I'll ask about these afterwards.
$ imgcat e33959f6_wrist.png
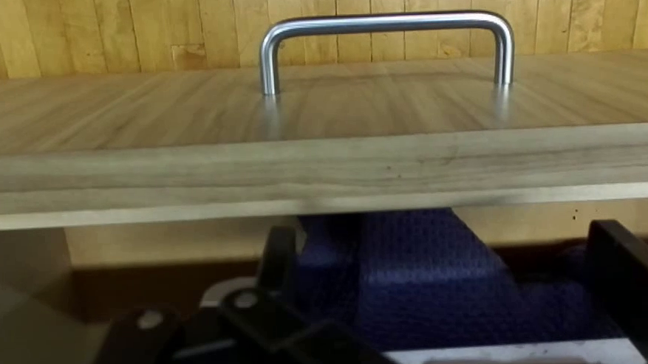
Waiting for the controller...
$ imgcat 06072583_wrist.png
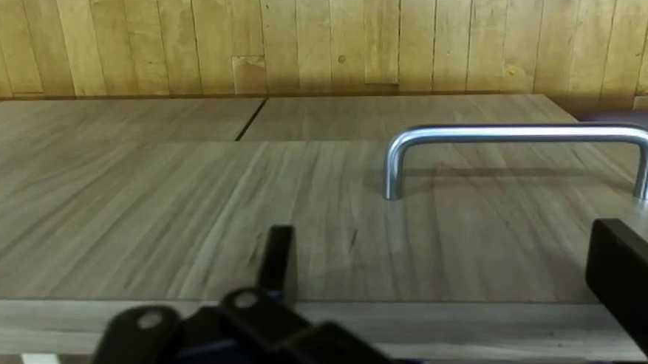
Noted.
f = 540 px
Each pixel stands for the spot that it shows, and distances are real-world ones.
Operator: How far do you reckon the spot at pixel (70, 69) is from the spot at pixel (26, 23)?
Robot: 0.102 m
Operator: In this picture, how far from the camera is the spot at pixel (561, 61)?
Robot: 0.927 m
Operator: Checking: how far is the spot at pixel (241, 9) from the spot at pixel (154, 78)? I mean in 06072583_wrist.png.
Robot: 0.205 m
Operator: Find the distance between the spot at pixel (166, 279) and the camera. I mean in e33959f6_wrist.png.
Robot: 0.308 m
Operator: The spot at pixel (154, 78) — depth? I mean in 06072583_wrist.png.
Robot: 0.988 m
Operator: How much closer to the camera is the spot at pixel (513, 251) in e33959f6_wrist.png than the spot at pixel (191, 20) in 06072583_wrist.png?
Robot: 0.640 m
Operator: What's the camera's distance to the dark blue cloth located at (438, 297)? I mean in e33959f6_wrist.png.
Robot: 0.246 m
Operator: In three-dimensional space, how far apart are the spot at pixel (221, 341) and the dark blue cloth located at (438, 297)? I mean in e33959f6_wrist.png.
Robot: 0.154 m
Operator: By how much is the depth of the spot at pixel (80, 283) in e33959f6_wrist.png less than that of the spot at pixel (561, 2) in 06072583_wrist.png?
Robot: 0.585 m
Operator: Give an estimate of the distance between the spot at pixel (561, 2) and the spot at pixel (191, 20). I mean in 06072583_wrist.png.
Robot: 0.625 m
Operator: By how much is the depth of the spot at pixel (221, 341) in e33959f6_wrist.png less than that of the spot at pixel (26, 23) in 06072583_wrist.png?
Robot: 0.853 m
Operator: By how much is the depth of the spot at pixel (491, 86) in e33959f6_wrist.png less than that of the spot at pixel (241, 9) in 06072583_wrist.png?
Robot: 0.697 m
